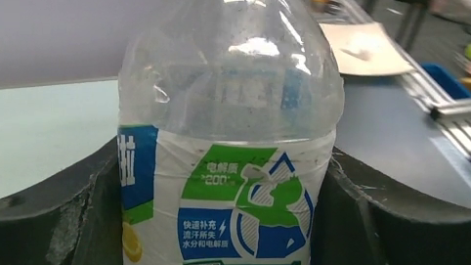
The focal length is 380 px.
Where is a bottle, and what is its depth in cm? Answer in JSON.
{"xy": [233, 94], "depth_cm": 9.2}
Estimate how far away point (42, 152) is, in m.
0.62
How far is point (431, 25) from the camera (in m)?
2.73
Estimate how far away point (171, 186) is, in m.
0.09
